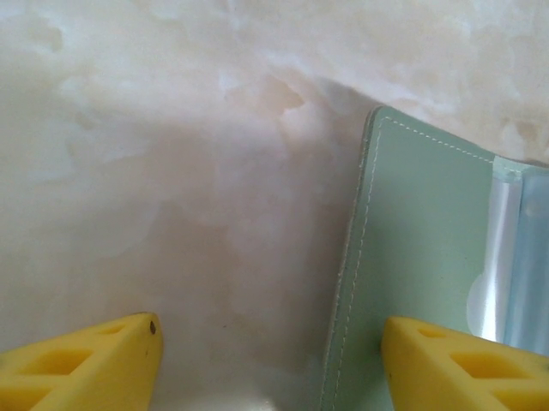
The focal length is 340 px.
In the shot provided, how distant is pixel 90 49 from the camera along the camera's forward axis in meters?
0.091

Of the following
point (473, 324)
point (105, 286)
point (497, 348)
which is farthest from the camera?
point (473, 324)

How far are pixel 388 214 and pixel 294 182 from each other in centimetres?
2.9

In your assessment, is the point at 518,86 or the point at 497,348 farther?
the point at 518,86

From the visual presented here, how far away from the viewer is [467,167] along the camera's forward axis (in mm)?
107

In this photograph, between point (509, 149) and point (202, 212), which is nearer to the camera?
point (202, 212)

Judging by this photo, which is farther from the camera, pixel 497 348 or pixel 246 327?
pixel 246 327

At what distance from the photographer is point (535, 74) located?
12.8 cm

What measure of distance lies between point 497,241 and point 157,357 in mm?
116

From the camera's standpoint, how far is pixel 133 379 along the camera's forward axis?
3.03 inches

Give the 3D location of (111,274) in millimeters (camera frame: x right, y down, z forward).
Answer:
(-43, 18, 92)

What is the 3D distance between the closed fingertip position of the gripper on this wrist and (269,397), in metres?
0.025

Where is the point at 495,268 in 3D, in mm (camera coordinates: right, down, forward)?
(79, 21, 116)

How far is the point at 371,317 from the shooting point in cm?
9.1

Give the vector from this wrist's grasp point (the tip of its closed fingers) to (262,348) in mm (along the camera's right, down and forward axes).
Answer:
(-3, 8, 8)

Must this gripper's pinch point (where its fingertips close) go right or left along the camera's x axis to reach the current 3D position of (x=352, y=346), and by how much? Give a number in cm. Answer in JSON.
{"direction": "right", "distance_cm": 2.1}

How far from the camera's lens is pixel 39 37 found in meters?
0.089

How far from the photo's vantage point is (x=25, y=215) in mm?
87

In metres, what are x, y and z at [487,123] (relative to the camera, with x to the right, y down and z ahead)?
(0.080, -0.031, 0.123)

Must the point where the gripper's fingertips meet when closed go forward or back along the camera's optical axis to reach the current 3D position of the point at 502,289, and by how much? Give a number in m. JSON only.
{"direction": "forward", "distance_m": 0.023}

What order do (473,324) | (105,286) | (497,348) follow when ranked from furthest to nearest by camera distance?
(473,324), (105,286), (497,348)

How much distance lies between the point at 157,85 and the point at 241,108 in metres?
0.025

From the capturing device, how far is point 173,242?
0.096 metres

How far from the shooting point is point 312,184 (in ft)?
0.349

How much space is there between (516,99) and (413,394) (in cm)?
11.5

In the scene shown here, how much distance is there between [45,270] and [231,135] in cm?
6.2
